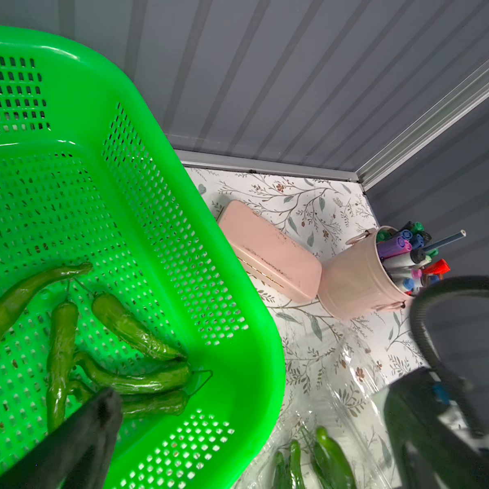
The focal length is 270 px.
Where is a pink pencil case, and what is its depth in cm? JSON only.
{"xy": [272, 257], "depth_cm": 35.9}
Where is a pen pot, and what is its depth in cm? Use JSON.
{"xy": [357, 289], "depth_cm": 35.8}
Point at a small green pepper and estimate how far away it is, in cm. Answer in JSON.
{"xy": [6, 309], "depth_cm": 21.3}
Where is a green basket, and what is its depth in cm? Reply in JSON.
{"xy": [20, 167], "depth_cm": 27.7}
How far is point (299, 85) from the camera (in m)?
0.38
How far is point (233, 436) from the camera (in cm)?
20.2
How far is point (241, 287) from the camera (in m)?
0.24
